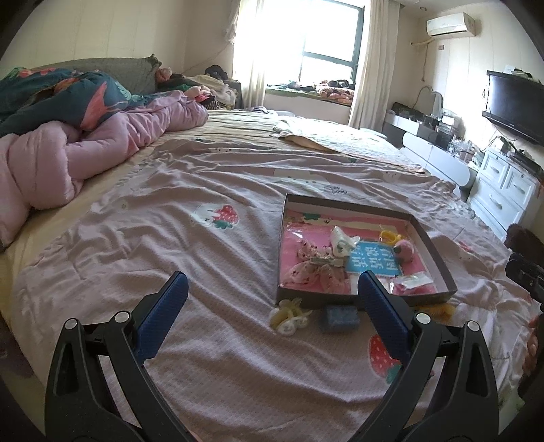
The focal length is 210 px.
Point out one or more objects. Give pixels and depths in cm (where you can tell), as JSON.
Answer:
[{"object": "bright window", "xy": [306, 37]}, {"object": "pink quilt", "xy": [85, 149]}, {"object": "TV", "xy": [513, 101]}, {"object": "air conditioner", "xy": [450, 24]}, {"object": "wide bed", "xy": [203, 190], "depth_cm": 42.9}]

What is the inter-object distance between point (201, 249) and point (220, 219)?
3.11 inches

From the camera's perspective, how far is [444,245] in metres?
0.35

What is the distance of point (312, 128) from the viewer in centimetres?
124.9

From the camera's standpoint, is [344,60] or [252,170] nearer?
[252,170]

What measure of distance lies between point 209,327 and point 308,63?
3.45m

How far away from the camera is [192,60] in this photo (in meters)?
2.17

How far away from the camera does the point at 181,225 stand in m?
0.34

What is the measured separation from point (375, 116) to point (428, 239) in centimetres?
269.8

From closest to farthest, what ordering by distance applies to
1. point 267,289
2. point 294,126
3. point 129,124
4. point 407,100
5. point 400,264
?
point 267,289
point 400,264
point 129,124
point 294,126
point 407,100

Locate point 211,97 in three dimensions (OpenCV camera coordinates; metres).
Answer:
(-0.608, -1.213, 1.828)

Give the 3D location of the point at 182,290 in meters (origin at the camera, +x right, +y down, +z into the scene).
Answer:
(-0.047, 0.039, 0.099)

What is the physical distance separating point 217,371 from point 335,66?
359.9 cm

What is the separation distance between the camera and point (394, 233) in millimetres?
362

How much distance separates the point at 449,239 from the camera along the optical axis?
0.35 meters

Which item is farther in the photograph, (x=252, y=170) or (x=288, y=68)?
(x=288, y=68)

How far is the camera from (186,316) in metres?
0.20

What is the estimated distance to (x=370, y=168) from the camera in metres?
0.66
